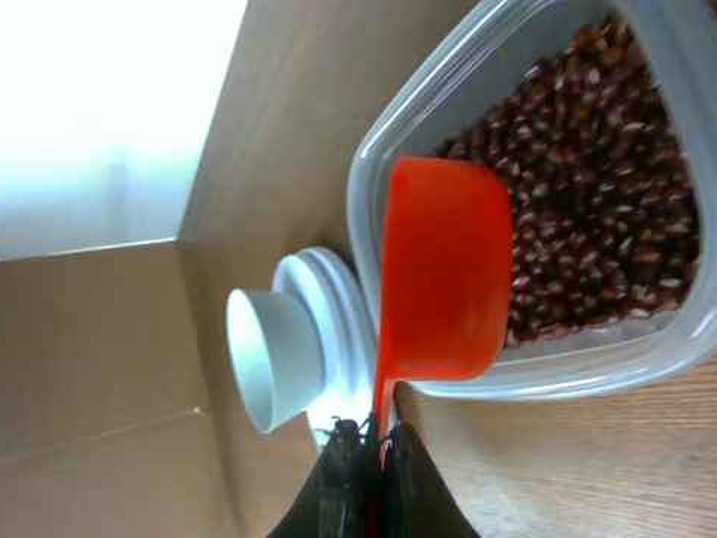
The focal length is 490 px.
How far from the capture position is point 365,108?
353mm

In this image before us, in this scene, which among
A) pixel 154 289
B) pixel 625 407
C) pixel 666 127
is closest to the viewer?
pixel 666 127

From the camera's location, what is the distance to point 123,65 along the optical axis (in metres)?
0.587

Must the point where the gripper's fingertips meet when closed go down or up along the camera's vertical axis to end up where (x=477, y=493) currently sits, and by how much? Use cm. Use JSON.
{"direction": "down", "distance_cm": 10.7}

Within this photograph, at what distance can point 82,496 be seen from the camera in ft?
3.319

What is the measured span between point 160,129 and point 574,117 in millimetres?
707

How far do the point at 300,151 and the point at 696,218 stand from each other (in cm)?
37.8

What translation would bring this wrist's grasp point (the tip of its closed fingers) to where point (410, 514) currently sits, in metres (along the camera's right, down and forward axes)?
(0.002, -0.004, -0.034)

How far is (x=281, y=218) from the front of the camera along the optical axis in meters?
0.541

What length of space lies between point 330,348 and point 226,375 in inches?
24.39

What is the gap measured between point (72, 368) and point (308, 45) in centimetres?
95.0

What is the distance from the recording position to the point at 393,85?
1.043 ft

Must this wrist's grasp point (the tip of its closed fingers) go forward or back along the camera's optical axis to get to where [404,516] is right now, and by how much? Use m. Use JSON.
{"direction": "back", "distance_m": 0.035}

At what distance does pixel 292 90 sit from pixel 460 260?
414mm

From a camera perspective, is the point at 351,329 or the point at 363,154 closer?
the point at 363,154

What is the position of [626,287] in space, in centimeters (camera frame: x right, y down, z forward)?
(8.7, 0.6, 15.2)

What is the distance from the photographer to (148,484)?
1063 millimetres

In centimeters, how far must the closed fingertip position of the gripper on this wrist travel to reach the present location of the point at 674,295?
10.4

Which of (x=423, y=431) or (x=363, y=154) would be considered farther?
(x=423, y=431)

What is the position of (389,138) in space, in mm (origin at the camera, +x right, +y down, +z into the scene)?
(13, -55, 202)

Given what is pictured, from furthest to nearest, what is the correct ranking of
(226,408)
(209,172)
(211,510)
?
(211,510) → (226,408) → (209,172)

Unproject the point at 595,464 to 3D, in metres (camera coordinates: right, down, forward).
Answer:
(0.110, 0.091, 0.219)

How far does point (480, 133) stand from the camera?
18.8 centimetres

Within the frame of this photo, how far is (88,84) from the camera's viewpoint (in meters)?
0.609

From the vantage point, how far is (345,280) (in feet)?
1.245

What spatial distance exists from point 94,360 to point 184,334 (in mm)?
190
